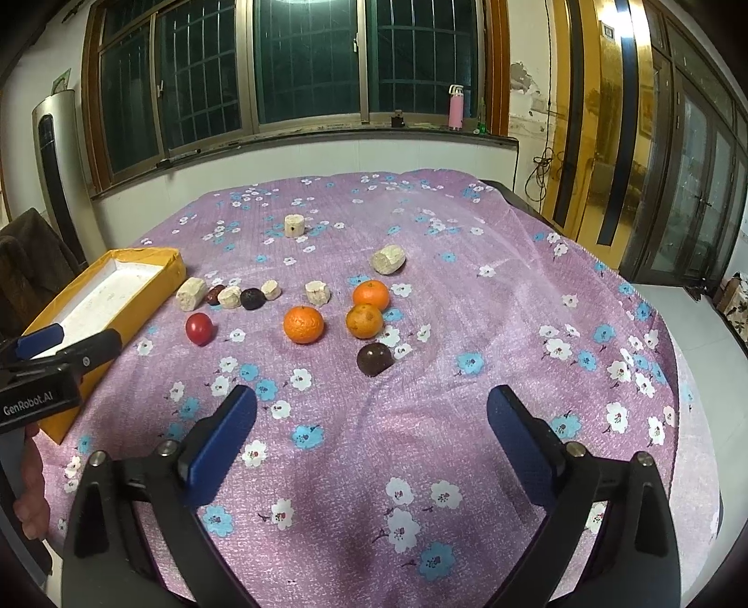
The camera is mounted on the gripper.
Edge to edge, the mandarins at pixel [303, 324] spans 1.4 inches.
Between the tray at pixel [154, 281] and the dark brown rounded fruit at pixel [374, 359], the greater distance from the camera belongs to the tray.
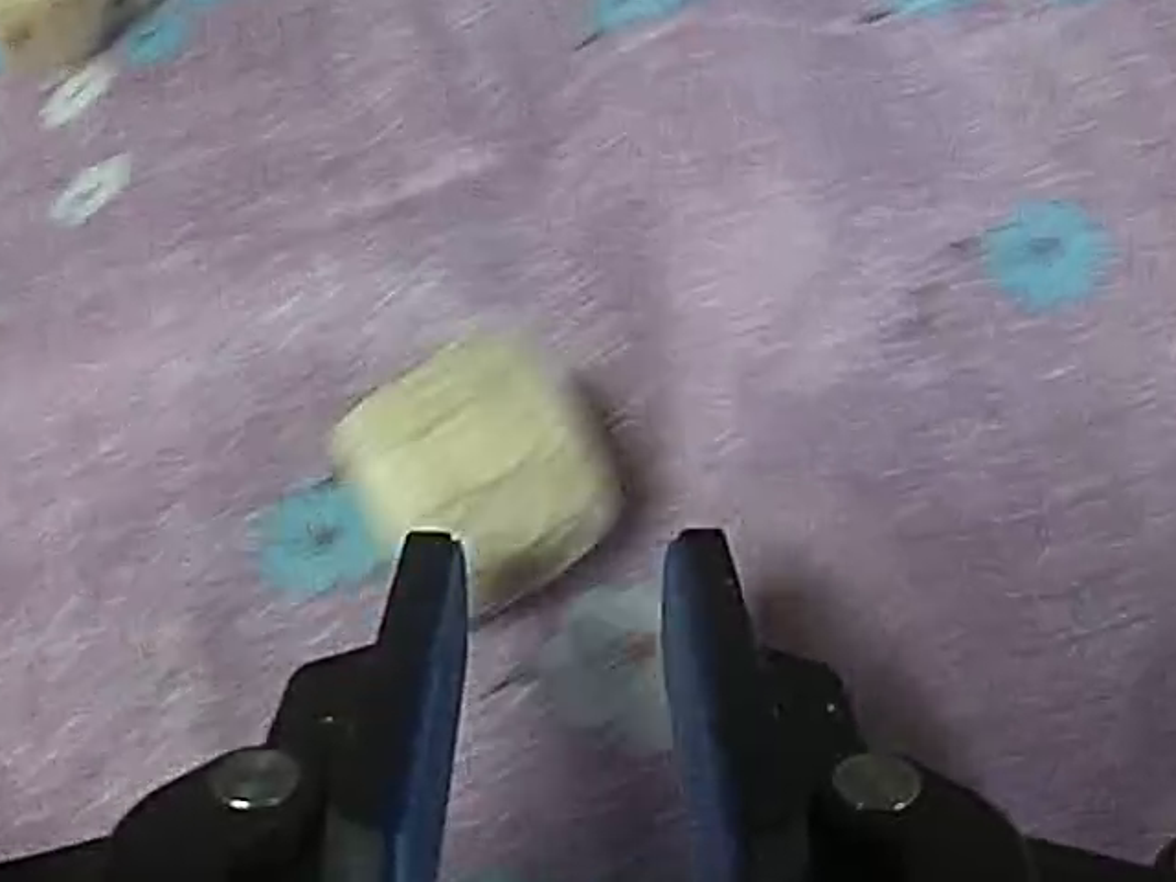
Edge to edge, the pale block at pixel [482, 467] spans 1.3 inches.
